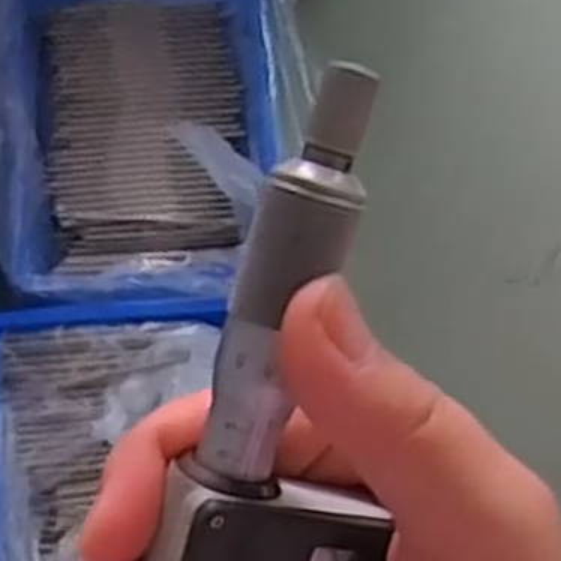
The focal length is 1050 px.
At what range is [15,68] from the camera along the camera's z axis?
1.22 meters

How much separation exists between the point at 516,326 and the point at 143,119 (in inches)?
19.59

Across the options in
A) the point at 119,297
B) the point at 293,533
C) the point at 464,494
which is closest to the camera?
the point at 464,494

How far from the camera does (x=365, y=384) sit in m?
0.17

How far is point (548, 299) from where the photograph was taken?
4.003ft

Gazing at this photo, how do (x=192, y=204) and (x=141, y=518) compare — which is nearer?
(x=141, y=518)

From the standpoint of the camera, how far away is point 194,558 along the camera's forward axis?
17.5 centimetres

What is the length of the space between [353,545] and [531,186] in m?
1.09

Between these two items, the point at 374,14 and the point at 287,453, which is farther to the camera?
the point at 374,14

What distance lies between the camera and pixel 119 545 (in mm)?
180

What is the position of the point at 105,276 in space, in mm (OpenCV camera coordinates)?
(-192, -3, 1159)

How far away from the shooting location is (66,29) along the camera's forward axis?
1245 millimetres

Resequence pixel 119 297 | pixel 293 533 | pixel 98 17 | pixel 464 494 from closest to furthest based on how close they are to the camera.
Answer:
1. pixel 464 494
2. pixel 293 533
3. pixel 119 297
4. pixel 98 17

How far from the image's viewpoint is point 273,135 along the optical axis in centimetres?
119.7

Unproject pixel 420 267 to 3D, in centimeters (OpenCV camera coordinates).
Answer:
(16.8, -1.4, 127.4)

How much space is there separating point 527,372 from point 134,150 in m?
0.52

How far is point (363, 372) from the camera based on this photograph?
167 millimetres

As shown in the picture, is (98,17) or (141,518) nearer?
(141,518)

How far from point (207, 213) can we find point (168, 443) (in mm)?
1035

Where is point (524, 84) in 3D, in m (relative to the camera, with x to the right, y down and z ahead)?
(0.282, -0.224, 1.258)

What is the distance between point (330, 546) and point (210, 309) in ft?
3.10

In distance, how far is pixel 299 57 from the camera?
3.910 feet
